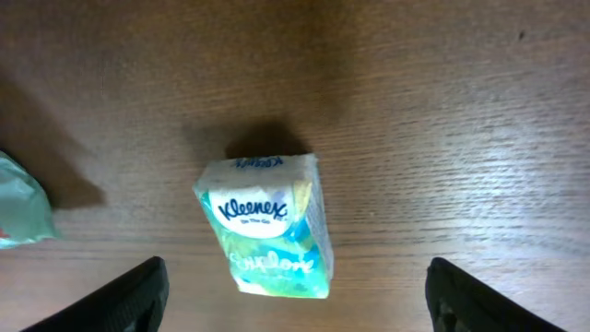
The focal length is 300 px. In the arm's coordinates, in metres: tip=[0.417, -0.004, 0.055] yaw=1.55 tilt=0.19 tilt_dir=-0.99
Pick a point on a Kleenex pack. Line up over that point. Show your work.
Kleenex pack: pixel (259, 193)
Going straight down, the gripper lands at: (301, 225)
Offset right in the picture ≈ -0.016 m
Offset up in the picture ≈ 0.012 m
Picture right, in the arm's axes = (cos(yaw), sin(yaw)) = (cos(1.55), sin(1.55)) = (0.021, 1.000)
Picture up, in the arm's axes = (-sin(yaw), cos(yaw)) = (-1.000, 0.021)
Move = offset right · picture right + offset up · picture up = -0.016 · (0.021, 1.000) + 0.012 · (-1.000, 0.021) = (-0.012, -0.016) m
Target = tip + move = (0.417, -0.004) + (-0.012, -0.016) = (0.405, -0.020) m
Length of the move = √((-0.012)² + (-0.016)²) = 0.02000 m
Already lined up (within 0.02 m)? 0.02000 ≥ 0.02, so no
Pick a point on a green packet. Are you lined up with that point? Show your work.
Green packet: pixel (28, 227)
Going straight down, the gripper lands at: (301, 225)
Offset right in the picture ≈ -0.164 m
Offset up in the picture ≈ -0.042 m
Picture right, in the arm's axes = (cos(yaw), sin(yaw)) = (cos(1.55), sin(1.55)) = (0.021, 1.000)
Picture up, in the arm's axes = (-sin(yaw), cos(yaw)) = (-1.000, 0.021)
Move = offset right · picture right + offset up · picture up = -0.164 · (0.021, 1.000) + (-0.042) · (-1.000, 0.021) = (0.039, -0.165) m
Target = tip + move = (0.417, -0.004) + (0.039, -0.165) = (0.456, -0.169) m
Length of the move = √(0.039² + (-0.165)²) = 0.170 m
Lined up (within 0.02 m)? 0.170 ≥ 0.02, so no
